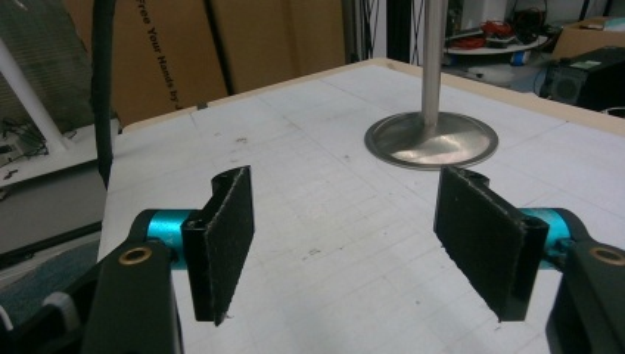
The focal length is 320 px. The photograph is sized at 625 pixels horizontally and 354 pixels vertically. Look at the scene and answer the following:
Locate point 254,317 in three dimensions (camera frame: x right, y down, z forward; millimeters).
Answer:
(-37, 91, 207)

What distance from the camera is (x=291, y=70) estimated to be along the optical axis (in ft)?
6.418

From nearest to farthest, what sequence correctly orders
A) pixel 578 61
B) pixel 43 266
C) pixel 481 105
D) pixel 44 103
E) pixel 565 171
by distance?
pixel 565 171 → pixel 43 266 → pixel 481 105 → pixel 578 61 → pixel 44 103

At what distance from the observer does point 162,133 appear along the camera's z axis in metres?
0.498

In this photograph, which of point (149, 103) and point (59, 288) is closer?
point (59, 288)

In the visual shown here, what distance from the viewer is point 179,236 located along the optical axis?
7.4 centimetres

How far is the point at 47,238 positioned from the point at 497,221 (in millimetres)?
1785

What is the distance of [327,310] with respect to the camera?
0.205 metres

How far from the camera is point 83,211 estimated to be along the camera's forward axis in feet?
5.067

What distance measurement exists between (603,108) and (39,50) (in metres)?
3.236

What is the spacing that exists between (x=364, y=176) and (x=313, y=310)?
0.159m

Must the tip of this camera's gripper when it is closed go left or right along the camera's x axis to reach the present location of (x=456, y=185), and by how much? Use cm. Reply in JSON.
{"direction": "right", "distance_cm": 3.3}

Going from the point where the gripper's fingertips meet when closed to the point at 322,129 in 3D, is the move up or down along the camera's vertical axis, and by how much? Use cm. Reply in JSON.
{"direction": "up", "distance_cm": 7.1}

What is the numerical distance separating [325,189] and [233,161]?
0.134m

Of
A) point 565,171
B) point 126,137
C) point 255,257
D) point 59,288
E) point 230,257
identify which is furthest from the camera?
point 126,137

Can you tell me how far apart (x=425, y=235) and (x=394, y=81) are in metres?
0.387

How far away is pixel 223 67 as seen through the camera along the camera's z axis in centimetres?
183.0

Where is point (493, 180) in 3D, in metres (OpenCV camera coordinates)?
(0.167, 0.004, 0.295)

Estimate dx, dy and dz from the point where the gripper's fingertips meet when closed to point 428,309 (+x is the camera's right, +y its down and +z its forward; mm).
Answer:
(63, 75, 84)

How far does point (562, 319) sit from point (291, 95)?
1.792ft

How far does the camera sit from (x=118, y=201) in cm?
34.8

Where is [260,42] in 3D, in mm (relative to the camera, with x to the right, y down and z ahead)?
(-290, -753, 1790)

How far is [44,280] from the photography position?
35.0 cm

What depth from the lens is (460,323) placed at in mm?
186

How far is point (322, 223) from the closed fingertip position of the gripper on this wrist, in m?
0.167

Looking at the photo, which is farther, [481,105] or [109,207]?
[481,105]

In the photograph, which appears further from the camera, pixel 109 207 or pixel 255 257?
pixel 109 207
